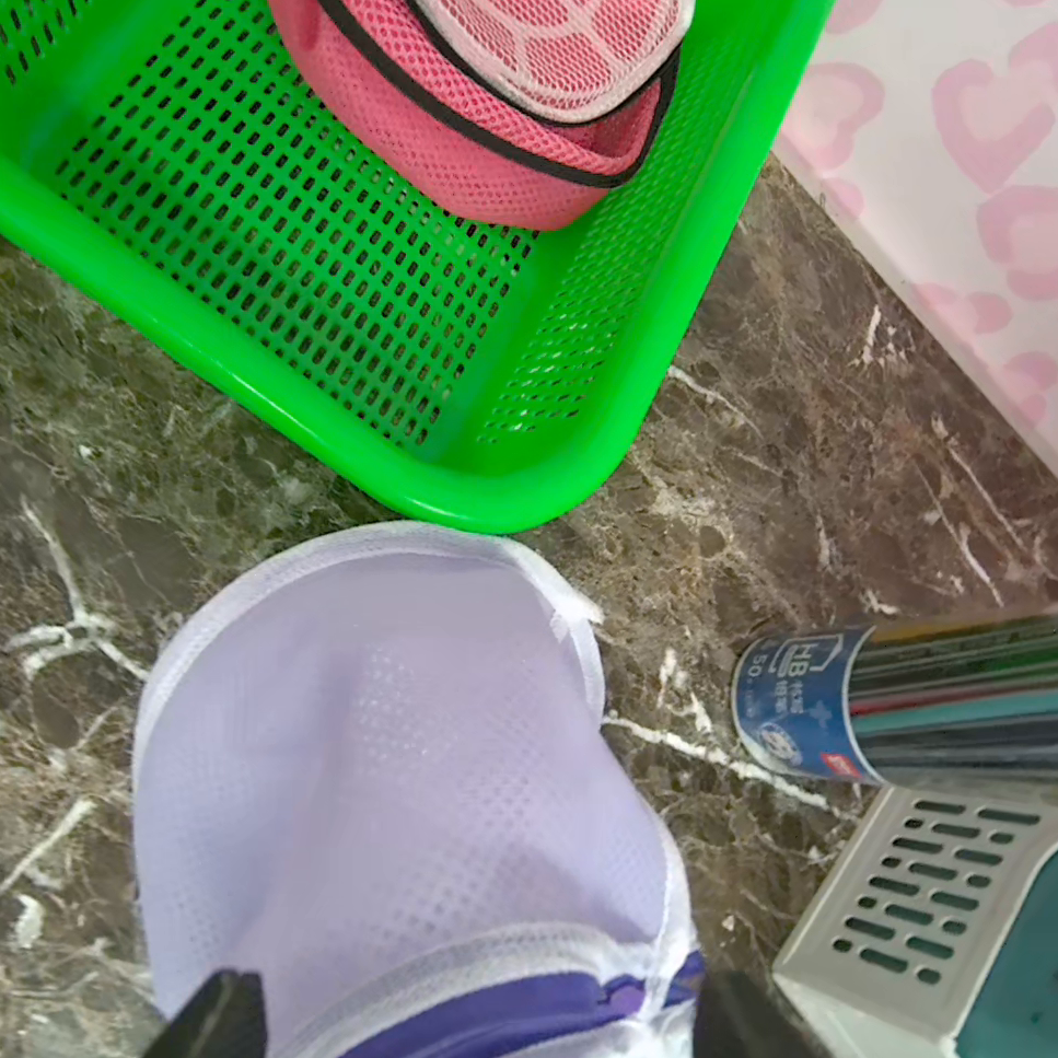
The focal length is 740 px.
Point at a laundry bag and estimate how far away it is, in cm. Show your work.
Position in the image: (507, 167)
Edges: (280, 31), (647, 153)
Apparent span = √((647 - 280)² + (153 - 31)²) = 387 px
Physical span ≈ 16.4 cm
Depth = focal length × physical span / apparent span = 740 × 16.4 / 387 = 31.4 cm
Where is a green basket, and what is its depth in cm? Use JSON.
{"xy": [77, 81], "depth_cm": 28.2}
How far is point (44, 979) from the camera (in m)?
0.249
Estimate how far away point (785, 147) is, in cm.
43.2
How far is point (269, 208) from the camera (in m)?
0.306
